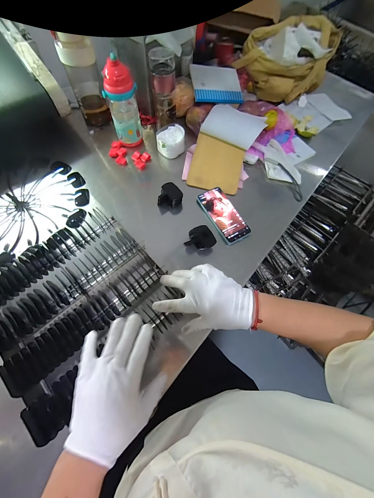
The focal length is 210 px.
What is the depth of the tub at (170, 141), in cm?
63.3
